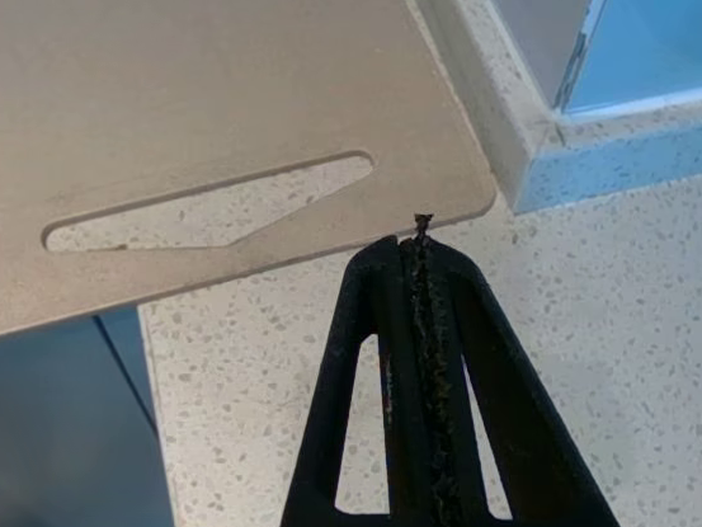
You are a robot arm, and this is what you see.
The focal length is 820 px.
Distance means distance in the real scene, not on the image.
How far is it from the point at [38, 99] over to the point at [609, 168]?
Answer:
Between the point at [38, 99] and the point at [609, 168], the distance is 282 mm.
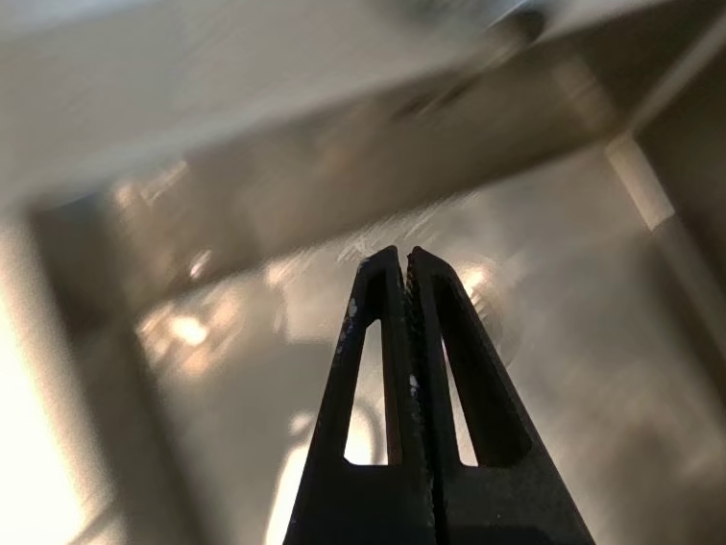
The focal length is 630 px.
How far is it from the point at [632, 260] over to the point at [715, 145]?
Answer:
Between the point at [632, 260] and the point at [715, 145], the distance is 113 mm.
